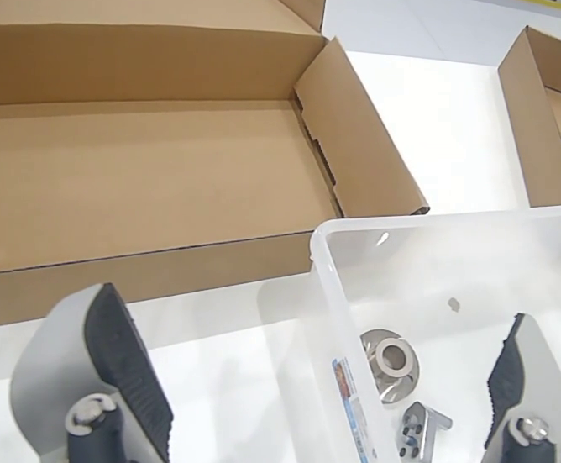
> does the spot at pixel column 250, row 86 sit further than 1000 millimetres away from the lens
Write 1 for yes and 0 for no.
0
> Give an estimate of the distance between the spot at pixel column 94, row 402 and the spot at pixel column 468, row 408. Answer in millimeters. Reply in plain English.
The real-world distance between the spot at pixel column 94, row 402 and the spot at pixel column 468, row 408 is approximately 296 millimetres.
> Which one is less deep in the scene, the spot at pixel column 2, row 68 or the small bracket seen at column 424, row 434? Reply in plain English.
From the camera's viewpoint, the closer of the spot at pixel column 2, row 68 and the small bracket seen at column 424, row 434 is the small bracket seen at column 424, row 434.
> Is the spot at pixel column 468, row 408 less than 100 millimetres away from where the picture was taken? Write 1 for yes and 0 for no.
0
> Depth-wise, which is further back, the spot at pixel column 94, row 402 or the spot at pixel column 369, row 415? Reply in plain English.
From the camera's viewpoint, the farther of the spot at pixel column 94, row 402 and the spot at pixel column 369, row 415 is the spot at pixel column 369, row 415.
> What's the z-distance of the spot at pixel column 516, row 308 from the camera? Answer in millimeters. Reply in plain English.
The distance between the lens and the spot at pixel column 516, row 308 is 356 millimetres.
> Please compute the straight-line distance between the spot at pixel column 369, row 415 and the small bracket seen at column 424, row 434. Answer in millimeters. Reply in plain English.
Between the spot at pixel column 369, row 415 and the small bracket seen at column 424, row 434, the distance is 107 millimetres.
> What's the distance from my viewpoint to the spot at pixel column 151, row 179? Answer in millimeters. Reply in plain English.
The range from the camera to the spot at pixel column 151, row 179 is 349 millimetres.
